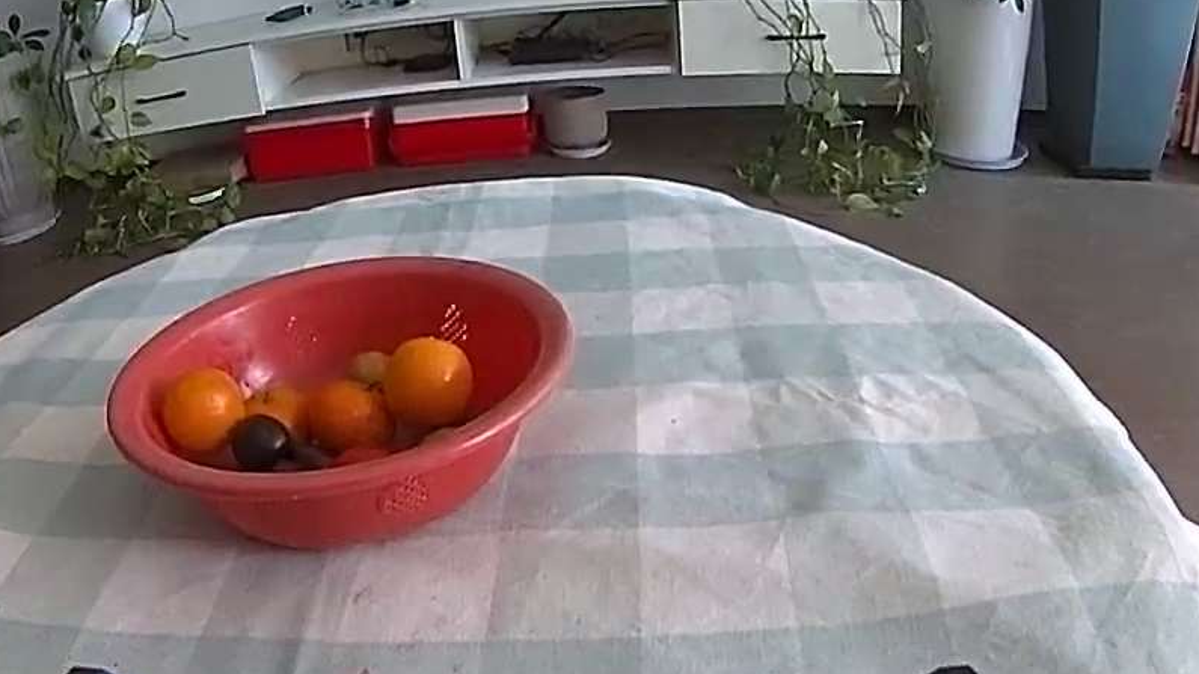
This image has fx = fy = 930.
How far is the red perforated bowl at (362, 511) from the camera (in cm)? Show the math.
Actual size ≈ 17.6 cm
Opposite edges: (114, 442), (567, 366)
Size in the image = √((567 − 114)² + (442 − 366)²) = 459 px
Depth = focal length × actual size ÷ size in the image = 930 × 17.6 ÷ 459 = 35.7 cm
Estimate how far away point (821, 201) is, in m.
1.865
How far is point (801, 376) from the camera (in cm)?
43.5
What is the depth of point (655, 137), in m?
2.249
